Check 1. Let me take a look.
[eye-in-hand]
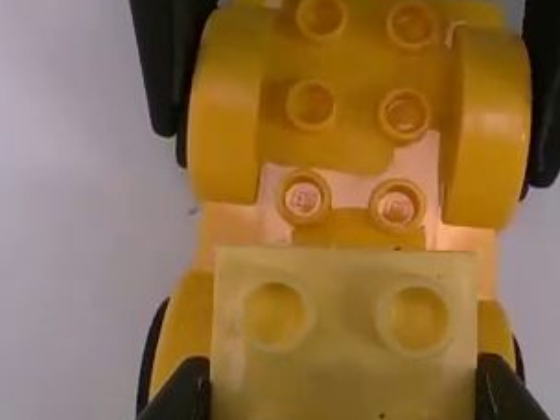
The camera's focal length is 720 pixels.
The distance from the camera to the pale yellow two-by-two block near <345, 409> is 3 in.
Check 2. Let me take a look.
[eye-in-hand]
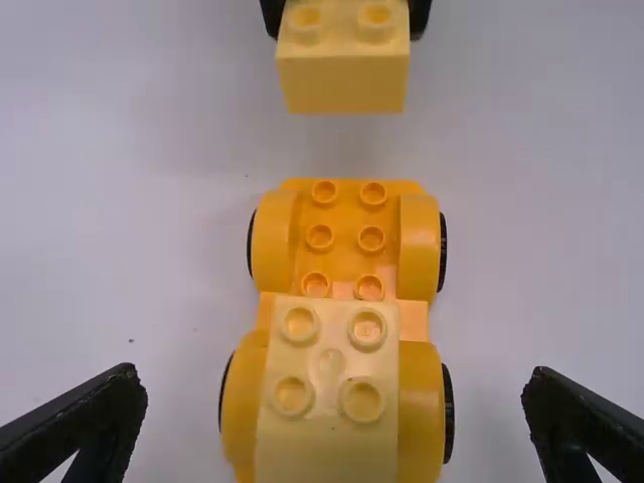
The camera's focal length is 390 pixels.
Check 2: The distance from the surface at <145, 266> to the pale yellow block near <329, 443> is 4 in.
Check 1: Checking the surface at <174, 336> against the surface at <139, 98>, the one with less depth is the surface at <174, 336>.
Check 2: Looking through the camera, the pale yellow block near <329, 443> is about 3 in away.
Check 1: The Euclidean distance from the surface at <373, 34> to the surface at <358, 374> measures 2 in.
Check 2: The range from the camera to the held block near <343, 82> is 4 in.
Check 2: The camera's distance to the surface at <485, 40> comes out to 7 in.
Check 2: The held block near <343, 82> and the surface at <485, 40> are 5 in apart.
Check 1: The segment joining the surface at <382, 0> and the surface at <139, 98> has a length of 2 in.
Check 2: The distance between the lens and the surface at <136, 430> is 4 in.
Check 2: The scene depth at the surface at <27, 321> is 6 in.
